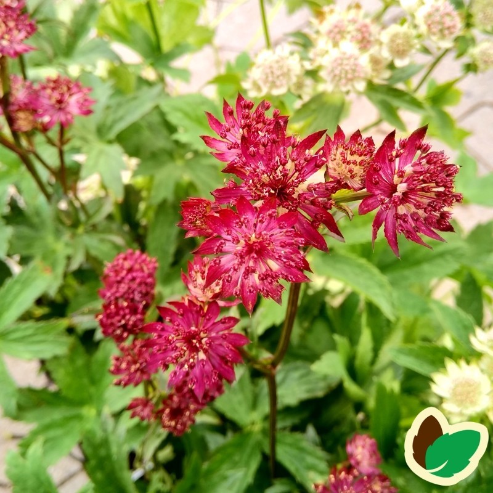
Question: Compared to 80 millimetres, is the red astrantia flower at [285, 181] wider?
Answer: No

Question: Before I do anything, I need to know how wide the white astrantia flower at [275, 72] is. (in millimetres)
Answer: 25

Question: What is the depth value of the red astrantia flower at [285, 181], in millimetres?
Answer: 176

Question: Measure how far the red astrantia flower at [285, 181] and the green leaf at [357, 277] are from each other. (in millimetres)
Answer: 122

